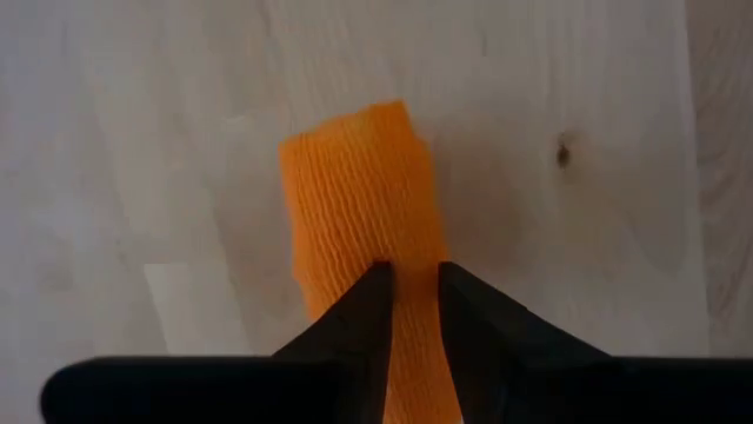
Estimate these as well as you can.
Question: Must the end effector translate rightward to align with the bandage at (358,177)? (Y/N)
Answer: N

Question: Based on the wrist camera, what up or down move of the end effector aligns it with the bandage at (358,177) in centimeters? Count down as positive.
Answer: -2.9

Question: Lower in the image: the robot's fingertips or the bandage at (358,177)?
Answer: the robot's fingertips

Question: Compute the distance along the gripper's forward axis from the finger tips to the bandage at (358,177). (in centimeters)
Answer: 0.6

